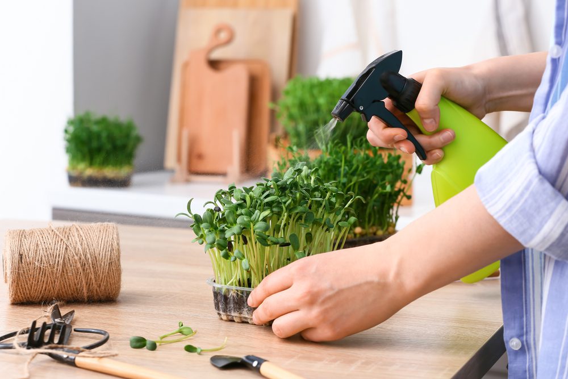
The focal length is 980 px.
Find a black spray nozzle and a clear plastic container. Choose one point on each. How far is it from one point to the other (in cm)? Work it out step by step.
Black spray nozzle: pixel (379, 91), depth: about 109.7 cm
Clear plastic container: pixel (231, 302), depth: about 107.6 cm
Difference across the image: about 28.6 cm
Depth difference = 109.7 - 107.6 = 2.1 cm
Total distance = sqrt(difference across the image^2 + depth difference^2) = sqrt(28.6^2 + 2.1^2) = 28.7 cm
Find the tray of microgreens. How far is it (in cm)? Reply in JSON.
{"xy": [268, 232], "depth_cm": 107.5}
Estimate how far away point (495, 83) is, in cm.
119.5
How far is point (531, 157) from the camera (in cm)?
92.0
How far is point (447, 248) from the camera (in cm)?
94.9
